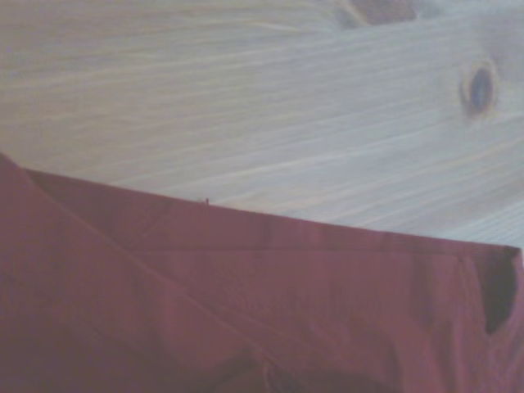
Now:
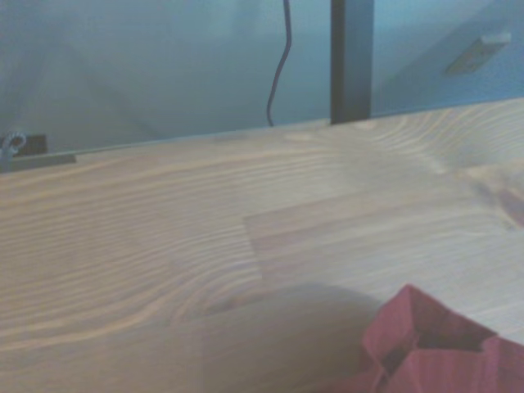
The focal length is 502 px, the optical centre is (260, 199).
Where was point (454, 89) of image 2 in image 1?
out of view
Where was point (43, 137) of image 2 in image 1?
out of view
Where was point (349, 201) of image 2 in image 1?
out of view
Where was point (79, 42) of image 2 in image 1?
out of view
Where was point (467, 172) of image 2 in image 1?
out of view
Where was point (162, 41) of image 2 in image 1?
out of view
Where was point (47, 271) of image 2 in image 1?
out of view
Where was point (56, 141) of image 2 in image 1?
out of view
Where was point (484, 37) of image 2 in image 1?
out of view
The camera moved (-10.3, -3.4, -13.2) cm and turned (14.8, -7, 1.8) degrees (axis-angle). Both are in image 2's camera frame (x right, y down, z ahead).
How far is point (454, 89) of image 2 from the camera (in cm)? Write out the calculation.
Same point in image 1: out of view, so can't triangulate
Estimated depth ≈ 110.2 cm
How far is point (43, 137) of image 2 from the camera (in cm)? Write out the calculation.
Same point in image 1: out of view, so can't triangulate
Estimated depth ≈ 85.6 cm
